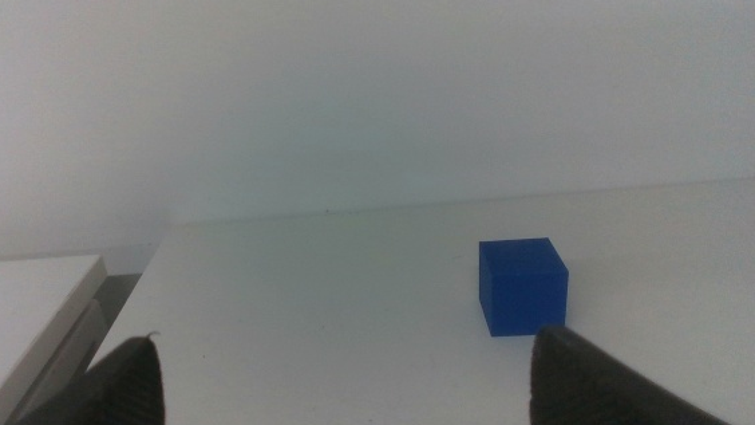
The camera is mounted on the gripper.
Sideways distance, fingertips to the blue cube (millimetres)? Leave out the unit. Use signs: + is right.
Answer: 126
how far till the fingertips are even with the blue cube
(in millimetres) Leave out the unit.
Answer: 266
